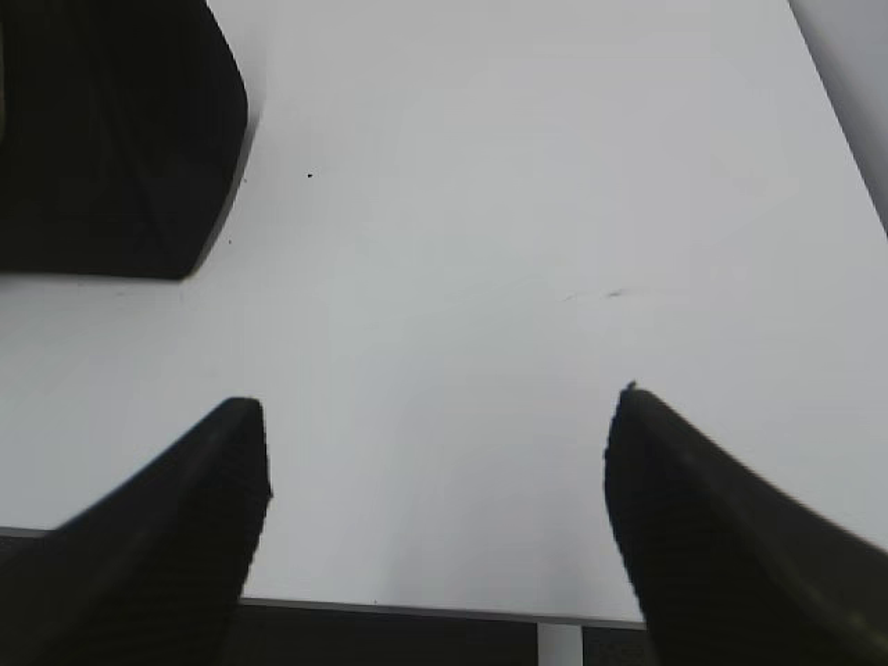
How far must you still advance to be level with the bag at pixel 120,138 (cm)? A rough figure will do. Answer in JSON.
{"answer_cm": 25}
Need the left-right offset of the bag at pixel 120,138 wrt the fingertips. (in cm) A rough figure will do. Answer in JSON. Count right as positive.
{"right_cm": -15}
